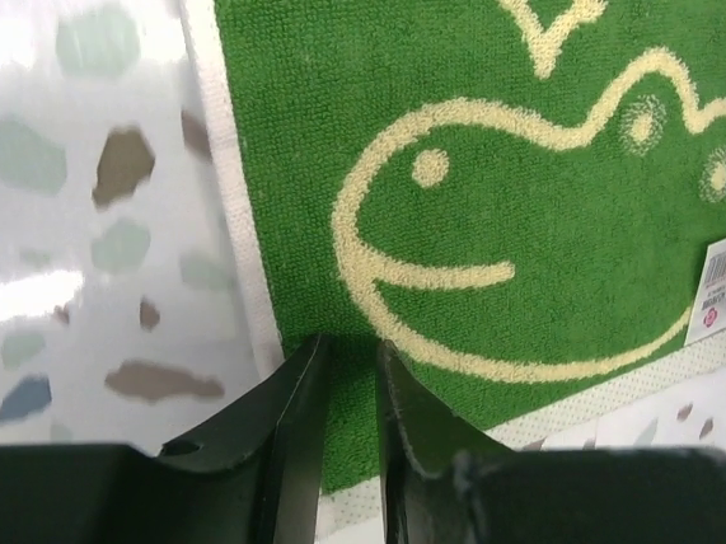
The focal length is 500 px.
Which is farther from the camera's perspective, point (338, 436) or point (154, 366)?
point (338, 436)

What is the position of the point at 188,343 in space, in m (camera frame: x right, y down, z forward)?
(-0.048, 0.020, 0.138)

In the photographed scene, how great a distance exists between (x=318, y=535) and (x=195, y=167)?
0.424 feet

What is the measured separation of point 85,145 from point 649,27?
171 mm

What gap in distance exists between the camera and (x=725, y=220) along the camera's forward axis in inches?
7.60

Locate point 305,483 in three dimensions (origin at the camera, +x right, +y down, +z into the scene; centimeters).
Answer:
(-1.1, 4.0, 9.3)

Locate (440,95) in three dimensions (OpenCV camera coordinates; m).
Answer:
(0.022, -0.050, 0.140)

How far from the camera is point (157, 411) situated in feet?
0.463

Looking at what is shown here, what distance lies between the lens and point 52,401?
13.0cm

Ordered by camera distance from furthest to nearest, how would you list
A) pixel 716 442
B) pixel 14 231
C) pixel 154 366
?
pixel 716 442
pixel 154 366
pixel 14 231

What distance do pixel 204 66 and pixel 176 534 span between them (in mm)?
108

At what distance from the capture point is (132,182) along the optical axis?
121mm

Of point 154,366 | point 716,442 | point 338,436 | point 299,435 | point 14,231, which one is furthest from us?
point 716,442

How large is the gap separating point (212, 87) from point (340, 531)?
0.500 ft

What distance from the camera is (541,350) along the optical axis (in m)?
0.179

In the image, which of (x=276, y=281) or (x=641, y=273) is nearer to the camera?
(x=276, y=281)

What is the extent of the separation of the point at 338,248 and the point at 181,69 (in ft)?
0.198

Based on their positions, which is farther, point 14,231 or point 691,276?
point 691,276

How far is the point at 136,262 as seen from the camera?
0.127m

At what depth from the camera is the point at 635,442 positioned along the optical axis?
0.226 metres

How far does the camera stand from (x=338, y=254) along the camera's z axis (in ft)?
0.468

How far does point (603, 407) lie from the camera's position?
0.205 metres

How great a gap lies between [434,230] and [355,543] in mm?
119
